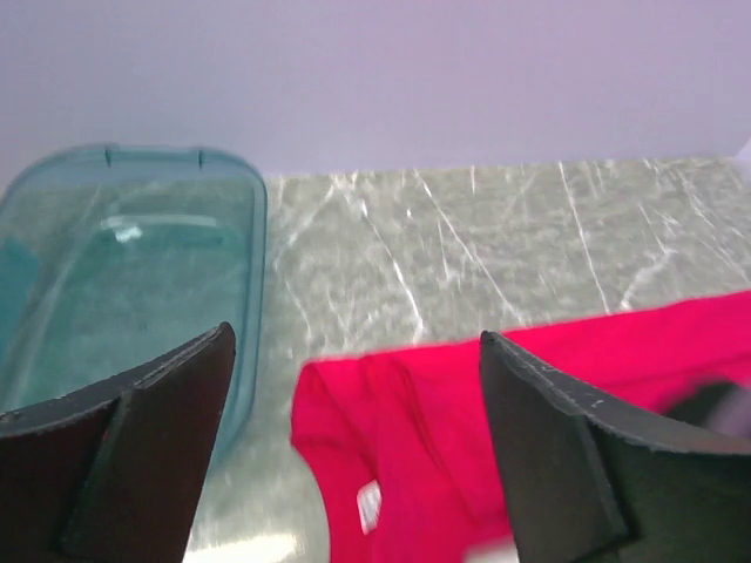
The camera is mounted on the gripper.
what sideways move puts the gripper in line with the red fabric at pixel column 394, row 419? Answer in a sentence.
The sideways correction needed to align the end effector with the red fabric is 2.4 cm right.

how far till the fingertips are even with the red fabric
Answer in a sentence.
The along-axis distance from the fingertips to the red fabric works out to 9.4 cm.

Determine the axial distance between the fingertips and the small white tag at pixel column 369, row 495. Answer in a sentence.
The gripper's remaining advance to be level with the small white tag at pixel column 369, row 495 is 2.3 cm.

